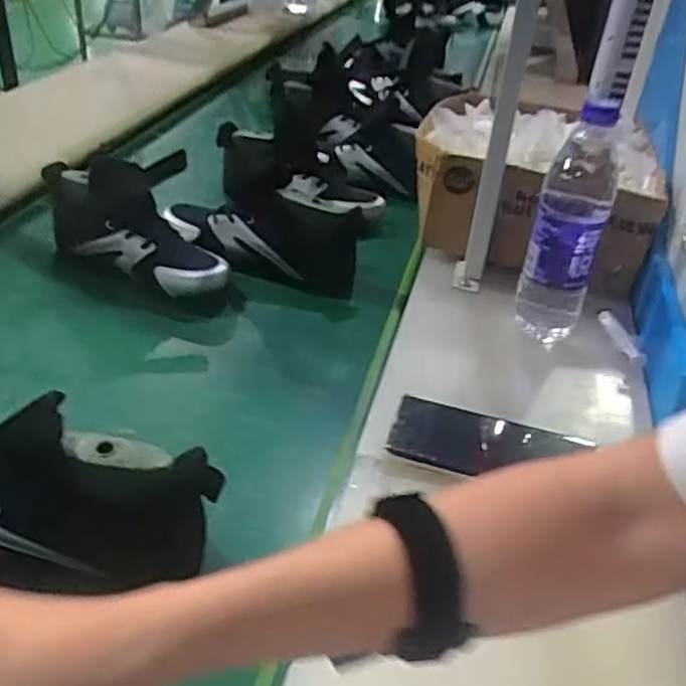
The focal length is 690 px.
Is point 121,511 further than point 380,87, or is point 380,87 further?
point 380,87

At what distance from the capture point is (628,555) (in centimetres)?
29.9

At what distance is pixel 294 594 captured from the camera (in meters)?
0.275

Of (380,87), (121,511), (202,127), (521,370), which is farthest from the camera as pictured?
(380,87)

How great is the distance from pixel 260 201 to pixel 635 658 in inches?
25.50

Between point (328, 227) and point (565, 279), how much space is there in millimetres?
365

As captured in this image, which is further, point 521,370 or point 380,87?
point 380,87

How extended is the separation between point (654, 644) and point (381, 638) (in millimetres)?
183

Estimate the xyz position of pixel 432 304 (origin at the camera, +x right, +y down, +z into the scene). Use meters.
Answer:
(0.094, -0.041, 0.731)

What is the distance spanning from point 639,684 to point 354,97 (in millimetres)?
1176

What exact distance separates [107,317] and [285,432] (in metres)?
0.261

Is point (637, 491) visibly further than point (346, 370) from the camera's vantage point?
No

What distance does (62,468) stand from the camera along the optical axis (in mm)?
442

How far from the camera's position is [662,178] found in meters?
0.776

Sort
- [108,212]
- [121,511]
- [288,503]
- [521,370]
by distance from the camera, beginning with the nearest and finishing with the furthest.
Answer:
[121,511]
[288,503]
[521,370]
[108,212]

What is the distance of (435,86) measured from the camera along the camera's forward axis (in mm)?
1333

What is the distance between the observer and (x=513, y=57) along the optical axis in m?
0.690

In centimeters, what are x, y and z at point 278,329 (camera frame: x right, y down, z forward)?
(-7.2, -1.5, 76.3)

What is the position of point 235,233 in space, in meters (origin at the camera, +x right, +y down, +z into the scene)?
(-0.130, -0.133, 0.840)

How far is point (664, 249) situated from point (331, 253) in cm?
45.4

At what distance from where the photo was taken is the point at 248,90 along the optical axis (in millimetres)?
1325

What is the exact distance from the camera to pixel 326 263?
40.36 inches

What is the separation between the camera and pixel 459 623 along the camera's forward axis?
0.972ft
